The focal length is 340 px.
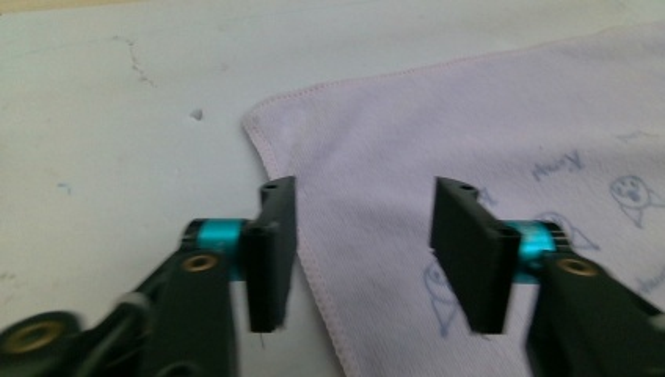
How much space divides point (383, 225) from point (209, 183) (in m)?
0.074

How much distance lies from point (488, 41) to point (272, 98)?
14.5cm

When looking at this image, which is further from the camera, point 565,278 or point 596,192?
point 596,192

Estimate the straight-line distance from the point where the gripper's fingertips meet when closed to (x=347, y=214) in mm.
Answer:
27

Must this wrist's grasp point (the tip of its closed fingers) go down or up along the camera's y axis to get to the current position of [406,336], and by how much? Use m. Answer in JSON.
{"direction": "down", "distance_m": 0.045}

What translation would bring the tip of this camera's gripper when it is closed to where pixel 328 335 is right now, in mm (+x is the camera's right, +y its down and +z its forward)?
(-11, 43, 3)

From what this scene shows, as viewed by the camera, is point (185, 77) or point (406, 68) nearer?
point (185, 77)

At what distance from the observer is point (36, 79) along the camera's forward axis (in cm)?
15.6

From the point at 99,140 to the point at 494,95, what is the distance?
19.7 centimetres

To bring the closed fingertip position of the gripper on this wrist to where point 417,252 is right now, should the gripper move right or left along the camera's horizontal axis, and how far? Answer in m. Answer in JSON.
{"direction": "right", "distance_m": 0.024}

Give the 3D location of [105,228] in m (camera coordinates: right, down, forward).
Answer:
(-0.084, 0.015, 0.125)

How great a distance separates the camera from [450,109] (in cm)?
17.9

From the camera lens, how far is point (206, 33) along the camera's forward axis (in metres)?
0.185

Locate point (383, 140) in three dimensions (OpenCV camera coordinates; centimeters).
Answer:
(2.4, -2.3, 16.3)

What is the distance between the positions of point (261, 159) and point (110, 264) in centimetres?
6.8

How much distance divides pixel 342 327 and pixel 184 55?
152mm

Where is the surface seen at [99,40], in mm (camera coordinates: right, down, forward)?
(-120, -76, 173)

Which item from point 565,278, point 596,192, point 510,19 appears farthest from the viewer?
point 510,19

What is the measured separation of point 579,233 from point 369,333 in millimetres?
107

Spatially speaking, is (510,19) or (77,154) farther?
(510,19)

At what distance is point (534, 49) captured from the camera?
0.216m

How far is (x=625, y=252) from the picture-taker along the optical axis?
0.149m

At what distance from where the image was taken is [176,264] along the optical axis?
0.065 m

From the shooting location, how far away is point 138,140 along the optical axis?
0.146 meters

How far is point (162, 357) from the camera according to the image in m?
0.045

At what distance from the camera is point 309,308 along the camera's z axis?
12.0 cm

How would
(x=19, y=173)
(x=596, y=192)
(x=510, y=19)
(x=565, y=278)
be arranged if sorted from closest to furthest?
1. (x=565, y=278)
2. (x=19, y=173)
3. (x=596, y=192)
4. (x=510, y=19)
